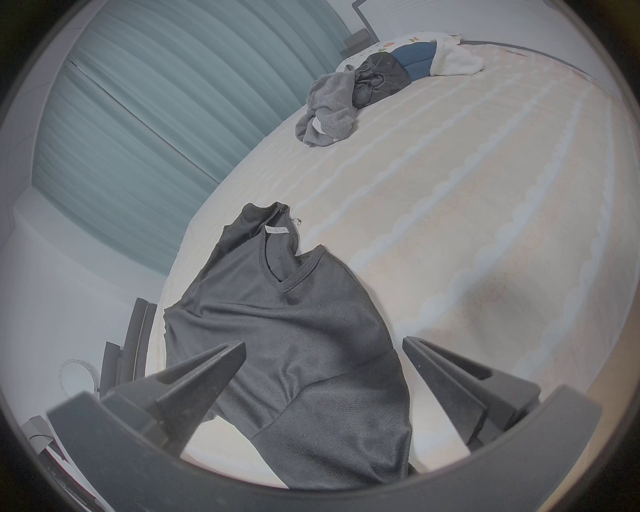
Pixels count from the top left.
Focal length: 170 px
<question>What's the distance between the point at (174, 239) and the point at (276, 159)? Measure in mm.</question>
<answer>1906 millimeters</answer>
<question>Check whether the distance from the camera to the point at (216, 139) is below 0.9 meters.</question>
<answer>No</answer>
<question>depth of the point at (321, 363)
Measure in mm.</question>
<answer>130 millimeters</answer>
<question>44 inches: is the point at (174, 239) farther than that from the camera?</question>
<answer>Yes</answer>
